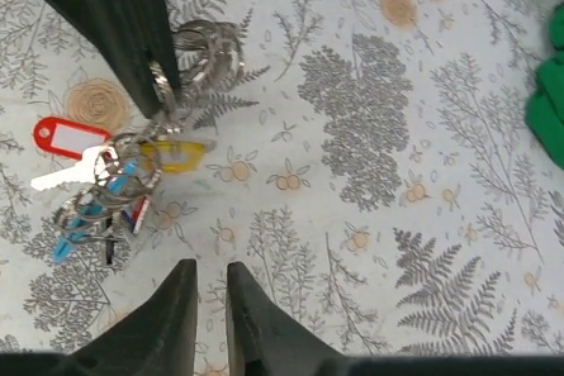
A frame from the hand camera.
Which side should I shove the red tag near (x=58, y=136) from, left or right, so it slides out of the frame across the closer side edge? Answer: right
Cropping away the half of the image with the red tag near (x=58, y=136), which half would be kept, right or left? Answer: right
